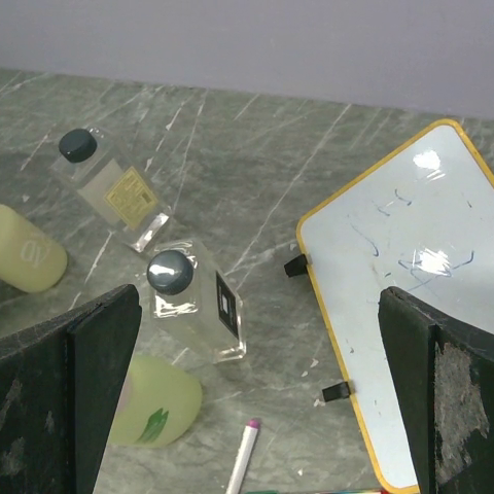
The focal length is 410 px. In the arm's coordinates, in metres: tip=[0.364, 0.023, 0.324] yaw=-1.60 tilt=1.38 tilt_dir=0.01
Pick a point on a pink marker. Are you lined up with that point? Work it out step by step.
Pink marker: pixel (251, 429)
Going straight down, the gripper lands at: (322, 402)
Error right in the image ~ -0.073 m
Error up in the image ~ -0.027 m
Image right, in the arm's axes = (cos(yaw), sin(yaw)) = (cos(-1.60), sin(-1.60)) = (-0.029, -1.000)
Image up, in the arm's axes = (-sin(yaw), cos(yaw)) = (1.000, -0.029)
Move = error right * image right + error up * image up = -0.073 * (-0.029, -1.000) + (-0.027) * (1.000, -0.029) = (-0.025, 0.074) m
Target = tip + move = (0.364, 0.023) + (-0.025, 0.074) = (0.339, 0.097) m
Distance to move = sqrt((-0.025)**2 + 0.074**2) = 0.078 m
Lined up (within 0.02 m)? 0.078 >= 0.02, so no
